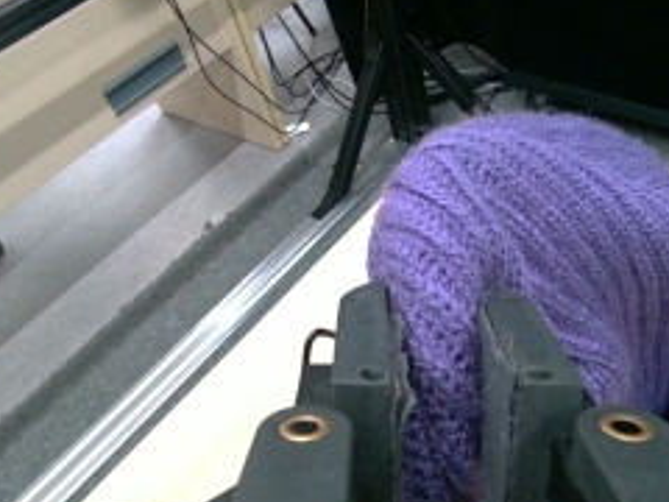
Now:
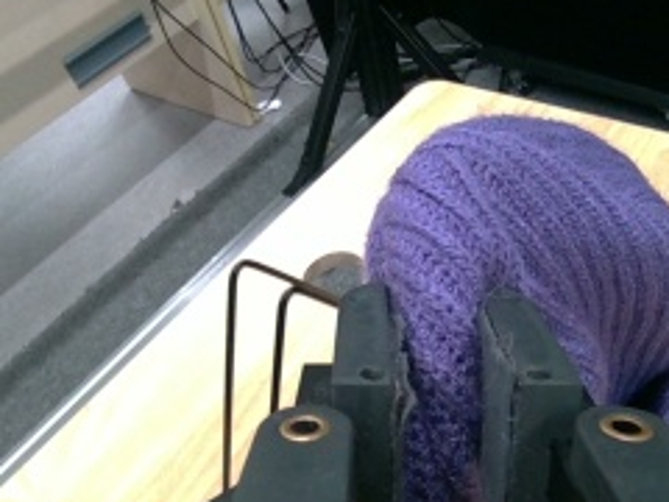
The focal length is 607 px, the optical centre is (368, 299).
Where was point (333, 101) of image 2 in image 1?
[361, 126]
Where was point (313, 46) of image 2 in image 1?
[340, 69]
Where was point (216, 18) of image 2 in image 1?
[247, 45]
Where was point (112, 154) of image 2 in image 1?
[145, 176]
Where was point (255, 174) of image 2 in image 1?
[284, 196]
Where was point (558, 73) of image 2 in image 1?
[584, 98]
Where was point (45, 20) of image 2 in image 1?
[88, 52]
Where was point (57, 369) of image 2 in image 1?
[93, 387]
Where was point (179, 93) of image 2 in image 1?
[210, 116]
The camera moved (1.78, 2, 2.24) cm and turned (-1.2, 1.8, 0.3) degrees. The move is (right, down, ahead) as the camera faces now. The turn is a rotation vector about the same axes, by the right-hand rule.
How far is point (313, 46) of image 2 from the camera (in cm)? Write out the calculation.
Match in image 1: (340, 69)
Lens distortion: small
Corrected for the turn = (340, 69) rotated by (1.2, -1.8, -0.3) degrees = (319, 54)
Shift in y = 54 − 46 = 8 px, too small to triangulate
Depth ≈ 187.4 cm
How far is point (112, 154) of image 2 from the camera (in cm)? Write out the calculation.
Match in image 1: (145, 176)
Lens distortion: small
Corrected for the turn = (145, 176) rotated by (1.2, -1.8, -0.3) degrees = (121, 162)
Shift in x = 121 − 112 = 9 px, too small to triangulate
Depth ≈ 170.2 cm
